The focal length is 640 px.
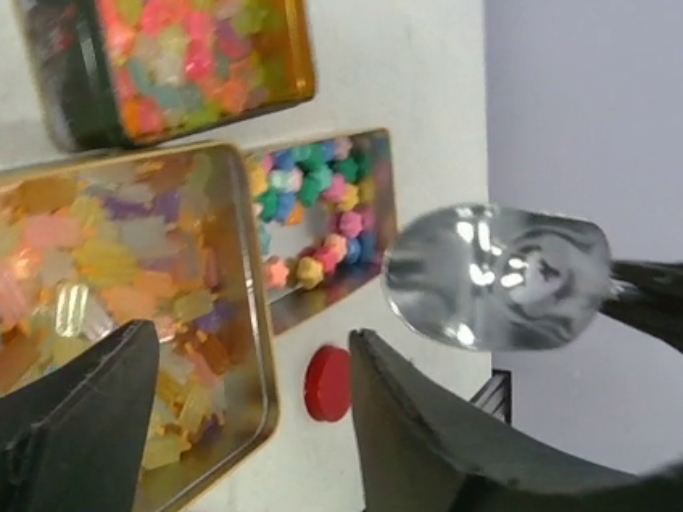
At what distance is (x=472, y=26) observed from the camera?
0.808m

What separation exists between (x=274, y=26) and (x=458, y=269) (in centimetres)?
24.6

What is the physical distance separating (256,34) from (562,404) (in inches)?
29.75

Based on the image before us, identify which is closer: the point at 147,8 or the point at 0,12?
the point at 0,12

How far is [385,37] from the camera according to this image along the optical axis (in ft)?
1.994

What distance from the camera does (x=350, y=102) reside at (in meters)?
0.556

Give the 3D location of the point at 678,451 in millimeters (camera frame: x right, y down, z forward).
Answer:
(454, 265, 897)

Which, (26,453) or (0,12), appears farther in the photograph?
(0,12)

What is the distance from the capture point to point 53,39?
279 millimetres

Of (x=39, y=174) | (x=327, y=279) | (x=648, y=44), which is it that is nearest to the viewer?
(x=39, y=174)

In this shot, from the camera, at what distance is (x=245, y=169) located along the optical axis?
353mm

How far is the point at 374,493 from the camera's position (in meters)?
0.120

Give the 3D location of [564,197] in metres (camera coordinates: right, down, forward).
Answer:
(0.298, -0.079, 0.892)

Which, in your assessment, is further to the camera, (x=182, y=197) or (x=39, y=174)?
(x=182, y=197)

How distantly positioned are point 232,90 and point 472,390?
607 mm

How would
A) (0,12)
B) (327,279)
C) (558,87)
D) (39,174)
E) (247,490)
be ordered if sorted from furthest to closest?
(558,87) > (327,279) > (247,490) > (0,12) > (39,174)

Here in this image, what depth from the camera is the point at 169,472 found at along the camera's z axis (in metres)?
0.350

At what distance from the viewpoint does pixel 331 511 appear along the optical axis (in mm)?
559

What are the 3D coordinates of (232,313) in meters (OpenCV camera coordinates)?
(-0.068, 0.036, 0.388)

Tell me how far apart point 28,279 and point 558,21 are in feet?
2.537

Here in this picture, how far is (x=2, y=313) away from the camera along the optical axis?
269 millimetres

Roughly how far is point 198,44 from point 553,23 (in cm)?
62.3

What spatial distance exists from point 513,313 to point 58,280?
0.207m
